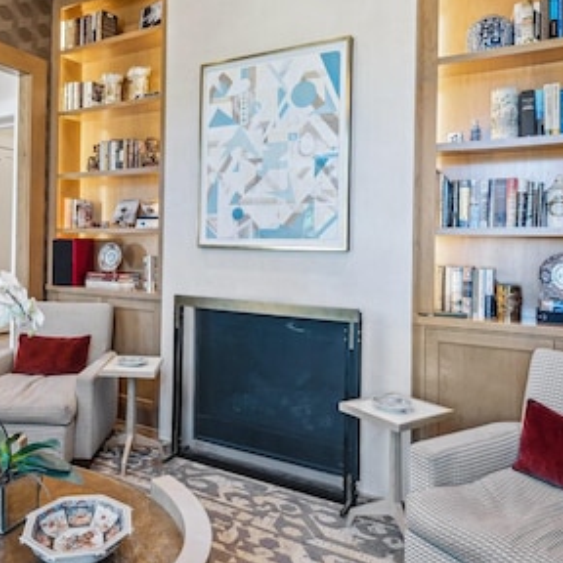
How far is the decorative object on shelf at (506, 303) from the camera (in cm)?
244.9
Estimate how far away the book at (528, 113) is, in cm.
238.3
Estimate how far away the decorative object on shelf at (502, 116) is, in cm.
243.6
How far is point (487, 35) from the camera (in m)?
2.469
